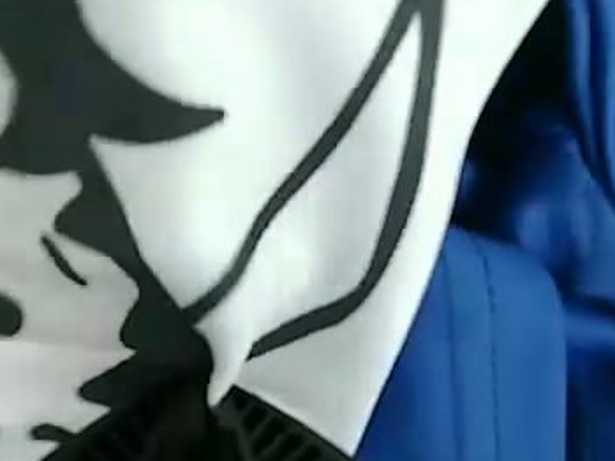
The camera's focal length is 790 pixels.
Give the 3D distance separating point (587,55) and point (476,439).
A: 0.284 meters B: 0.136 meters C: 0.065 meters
C
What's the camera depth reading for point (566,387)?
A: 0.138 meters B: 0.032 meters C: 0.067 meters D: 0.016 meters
A
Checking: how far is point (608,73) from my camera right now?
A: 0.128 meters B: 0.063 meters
A
